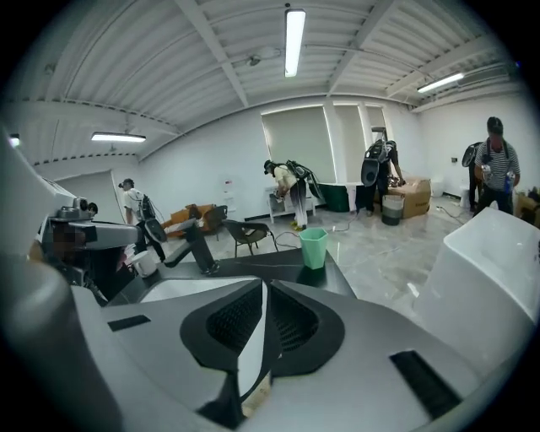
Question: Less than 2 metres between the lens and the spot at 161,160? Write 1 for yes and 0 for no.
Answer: 0

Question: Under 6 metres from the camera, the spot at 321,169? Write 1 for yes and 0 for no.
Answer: 1

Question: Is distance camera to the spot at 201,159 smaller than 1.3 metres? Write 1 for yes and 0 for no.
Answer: 0

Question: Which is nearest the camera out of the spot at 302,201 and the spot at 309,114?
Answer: the spot at 302,201

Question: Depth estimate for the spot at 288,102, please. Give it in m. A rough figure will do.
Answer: 2.4 metres

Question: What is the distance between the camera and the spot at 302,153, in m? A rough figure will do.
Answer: 2.8 metres

